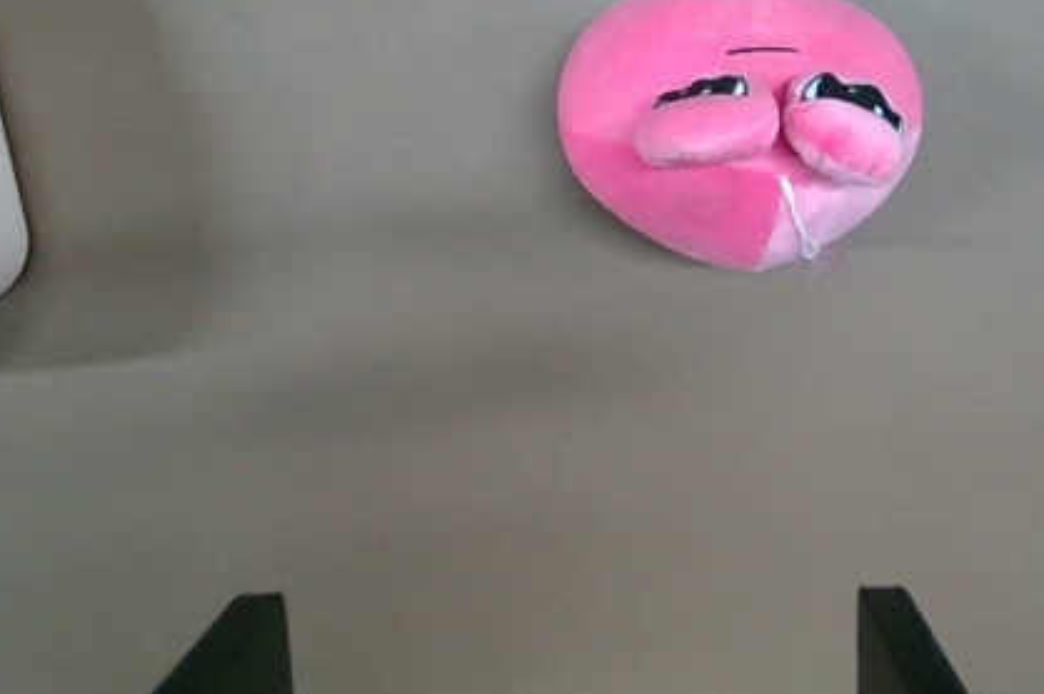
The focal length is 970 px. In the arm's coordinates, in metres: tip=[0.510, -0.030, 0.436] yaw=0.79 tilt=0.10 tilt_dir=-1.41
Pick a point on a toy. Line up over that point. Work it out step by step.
Toy: pixel (740, 113)
Spot straight below the gripper: (650, 237)
Gap right in the image ≈ 0.041 m
Gap up in the image ≈ 0.071 m
Image right, in the arm's axes = (cos(yaw), sin(yaw)) = (cos(0.79), sin(0.79)) = (0.704, 0.710)
Image up, in the arm's axes = (-sin(yaw), cos(yaw)) = (-0.710, 0.704)
Move = gap right * image right + gap up * image up = 0.041 * (0.704, 0.710) + 0.071 * (-0.710, 0.704) = (-0.022, 0.079) m
New position = tip + move = (0.510, -0.030) + (-0.022, 0.079) = (0.488, 0.049) m
Distance to move = sqrt((-0.022)^2 + 0.079^2) = 0.082 m
Already lined up (within 0.02 m)? 0.082 >= 0.02, so no
